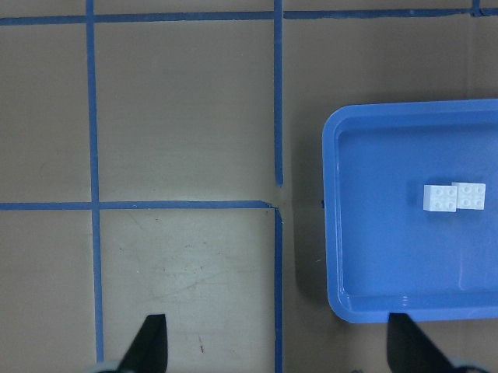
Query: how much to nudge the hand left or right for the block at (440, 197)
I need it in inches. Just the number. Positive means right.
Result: 8.5
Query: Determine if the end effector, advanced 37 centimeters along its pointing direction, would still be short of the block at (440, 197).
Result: no
